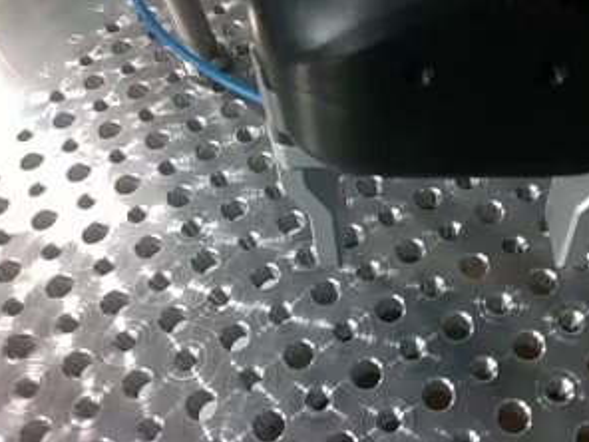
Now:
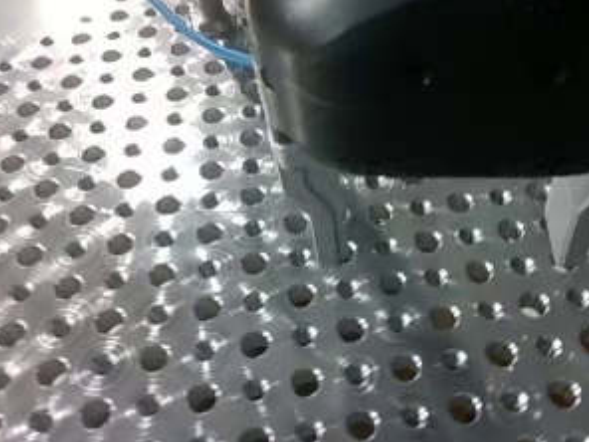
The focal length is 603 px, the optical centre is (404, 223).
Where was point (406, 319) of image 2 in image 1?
[576, 315]
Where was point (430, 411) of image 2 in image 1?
out of view
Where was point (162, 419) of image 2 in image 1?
out of view
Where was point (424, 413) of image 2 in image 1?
out of view
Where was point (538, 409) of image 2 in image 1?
out of view
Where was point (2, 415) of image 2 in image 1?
out of view
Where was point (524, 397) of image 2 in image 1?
out of view
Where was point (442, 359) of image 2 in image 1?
out of view
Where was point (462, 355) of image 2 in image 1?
out of view
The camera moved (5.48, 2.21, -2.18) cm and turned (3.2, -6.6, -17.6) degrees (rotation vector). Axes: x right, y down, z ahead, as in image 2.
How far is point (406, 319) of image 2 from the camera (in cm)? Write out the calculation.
In image 1: (576, 315)
Lens distortion: small
Without the rotation = (576, 315) rotated by (-3.2, 6.6, 17.6) degrees = (612, 415)
Disparity in x = 612 - 406 = 206 px
Pixels from centre = 612 - 404 = 208 px
Depth = (focal length * move right - pixels from centre * move ahead) / disparity = (603 * 5.48 - 208 * (-2.18)) / 206 = (3304.44 - (-453.44)) / 206 = 3757.88 / 206 = 18.2 cm
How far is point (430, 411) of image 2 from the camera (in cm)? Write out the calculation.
In image 1: out of view, so can't triangulate
Depth: about 16.7 cm
